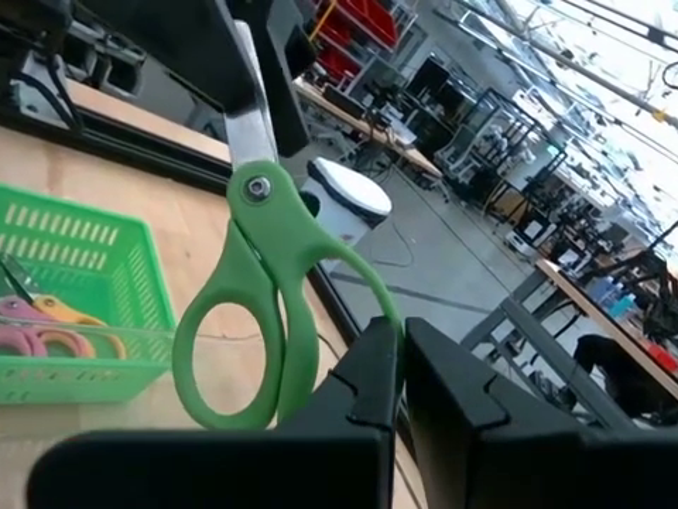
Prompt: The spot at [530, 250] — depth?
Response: 5.0 metres.

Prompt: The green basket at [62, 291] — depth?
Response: 0.4 metres.

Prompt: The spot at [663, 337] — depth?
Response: 2.3 metres.

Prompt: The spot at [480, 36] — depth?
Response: 5.1 metres.

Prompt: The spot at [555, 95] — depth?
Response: 5.0 metres.

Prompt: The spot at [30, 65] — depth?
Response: 0.5 metres.

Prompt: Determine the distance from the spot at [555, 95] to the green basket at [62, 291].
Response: 5.6 metres.

